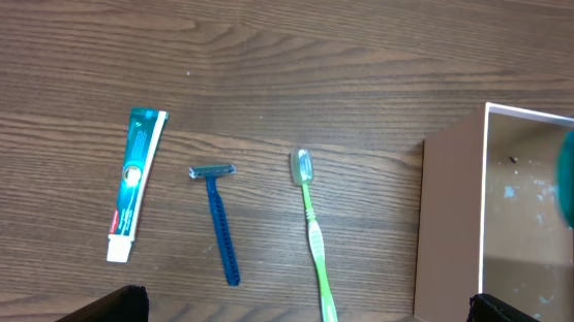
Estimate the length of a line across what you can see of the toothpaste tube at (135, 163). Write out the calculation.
Actual size ≈ 14.2 cm
Edges: (109, 260), (150, 110)
Size in the image = √((150 − 109)² + (260 − 110)²) = 156 px
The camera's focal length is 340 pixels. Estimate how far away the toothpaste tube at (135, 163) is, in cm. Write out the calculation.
Depth = focal length × actual size / size in the image = 340 × 14.2 / 156 = 30.9 cm
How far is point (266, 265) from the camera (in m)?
0.319
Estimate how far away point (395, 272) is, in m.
0.336
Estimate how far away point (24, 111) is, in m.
0.309
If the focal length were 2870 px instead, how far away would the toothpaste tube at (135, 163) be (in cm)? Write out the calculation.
Depth = focal length × actual size / size in the image = 2870 × 14.2 / 156 = 261.2 cm
